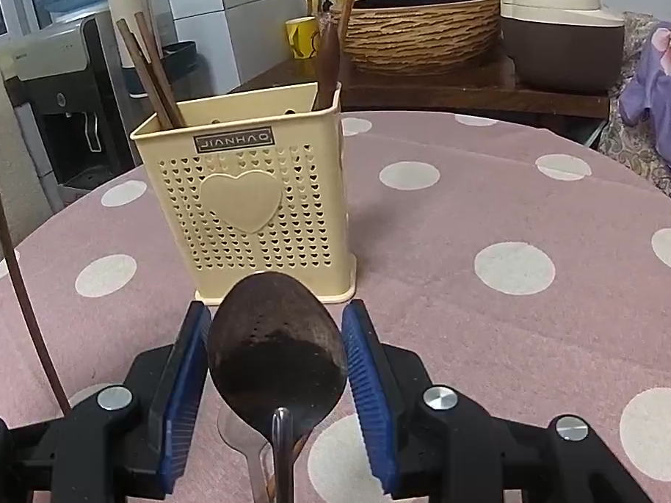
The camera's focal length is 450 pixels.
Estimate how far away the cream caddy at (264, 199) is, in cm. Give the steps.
True size ≈ 13.1 cm
Opposite edges: (164, 210), (343, 191)
Apparent size = sqrt((343 - 164)^2 + (210 - 191)^2) = 180 px
Distance = focal length * true size / apparent size = 450 * 13.1 / 180 = 32.8 cm
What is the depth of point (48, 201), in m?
1.142
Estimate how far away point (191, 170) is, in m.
0.303
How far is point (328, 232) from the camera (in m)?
0.313
